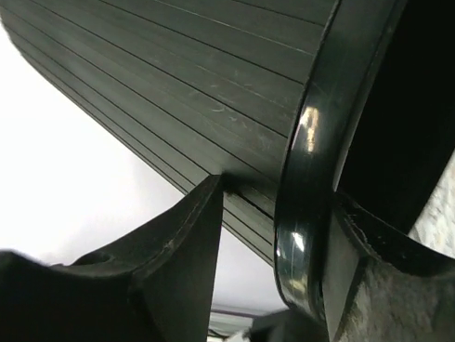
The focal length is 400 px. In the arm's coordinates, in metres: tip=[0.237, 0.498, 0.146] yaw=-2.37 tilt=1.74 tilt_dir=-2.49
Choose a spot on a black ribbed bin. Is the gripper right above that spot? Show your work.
Black ribbed bin: at (166, 5)
Spot straight below the gripper: right of the picture
Gap right in the picture ≈ 0.042 m, ignoring height (the point only appears left of the landing spot because of the viewpoint)
Gap up in the picture ≈ -0.048 m
Picture right, in the arm's axes = (cos(yaw), sin(yaw)) = (cos(-2.37), sin(-2.37)) = (-0.717, -0.697)
Picture up, in the arm's axes = (-sin(yaw), cos(yaw)) = (0.697, -0.717)
Move = gap right × picture right + gap up × picture up = 0.042 × (-0.717, -0.697) + (-0.048) × (0.697, -0.717) = (-0.064, 0.005) m
New position = tip + move = (0.237, 0.498) + (-0.064, 0.005) = (0.173, 0.503) m
Distance to move = √((-0.064)² + 0.005²) = 0.064 m
Lined up (within 0.02 m)? 0.064 ≥ 0.02, so no
